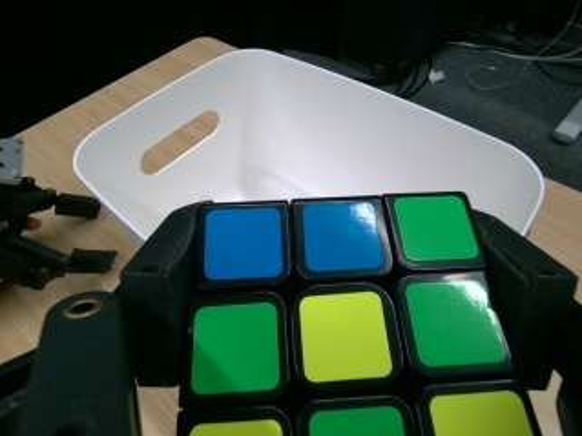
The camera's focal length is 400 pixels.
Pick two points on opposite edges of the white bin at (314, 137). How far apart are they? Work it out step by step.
Actual size ≈ 26.7 cm
Edge pixels: (78, 149), (496, 139)
Size in pixels = √((496 − 78)² + (149 − 139)²) = 418 px
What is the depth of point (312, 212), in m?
0.09
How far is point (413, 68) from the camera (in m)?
1.67
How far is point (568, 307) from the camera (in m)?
0.07
